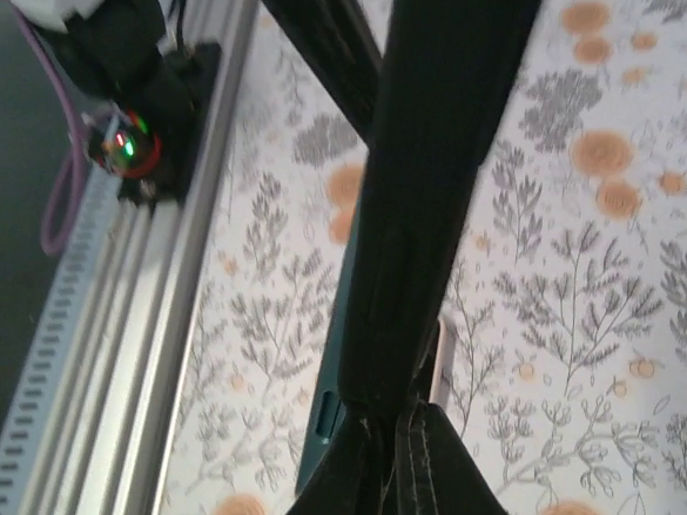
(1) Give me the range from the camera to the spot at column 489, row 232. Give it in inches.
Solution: 14.2 in.
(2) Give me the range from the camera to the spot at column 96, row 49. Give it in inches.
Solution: 15.3 in.
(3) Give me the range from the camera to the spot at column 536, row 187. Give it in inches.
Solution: 14.3 in.
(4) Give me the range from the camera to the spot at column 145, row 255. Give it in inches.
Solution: 17.9 in.
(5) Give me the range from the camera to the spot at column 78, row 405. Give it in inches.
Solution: 16.0 in.
